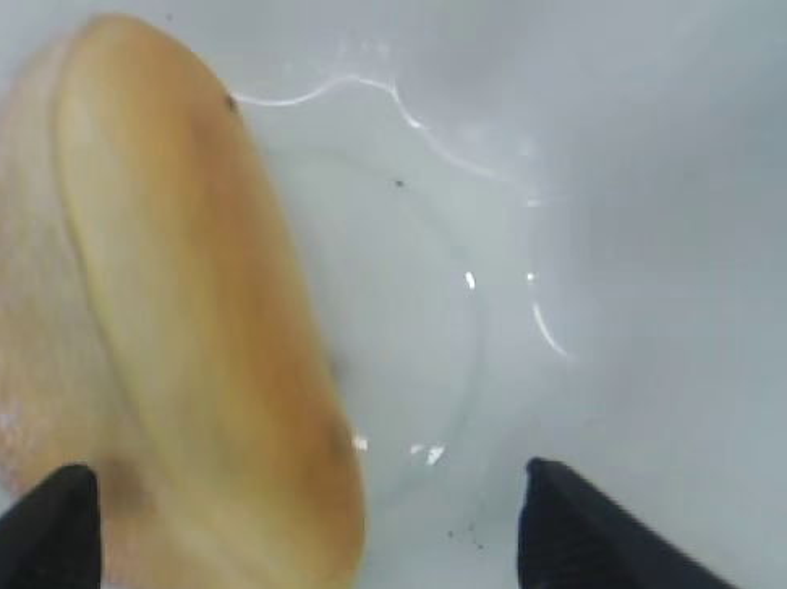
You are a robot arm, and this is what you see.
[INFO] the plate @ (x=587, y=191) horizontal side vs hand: Right
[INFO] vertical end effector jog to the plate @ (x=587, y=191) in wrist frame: Up 3 cm
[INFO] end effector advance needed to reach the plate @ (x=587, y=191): 8 cm
